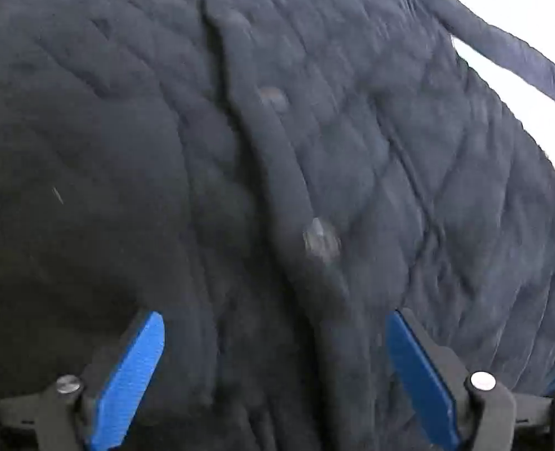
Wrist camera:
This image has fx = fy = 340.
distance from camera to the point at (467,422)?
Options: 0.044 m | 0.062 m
0.062 m
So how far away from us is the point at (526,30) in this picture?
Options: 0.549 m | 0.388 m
0.388 m
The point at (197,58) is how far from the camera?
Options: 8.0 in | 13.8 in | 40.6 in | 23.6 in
8.0 in
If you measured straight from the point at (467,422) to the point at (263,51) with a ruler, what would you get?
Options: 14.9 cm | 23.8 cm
23.8 cm
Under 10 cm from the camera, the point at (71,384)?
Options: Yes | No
Yes
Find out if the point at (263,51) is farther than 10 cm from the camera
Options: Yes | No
Yes
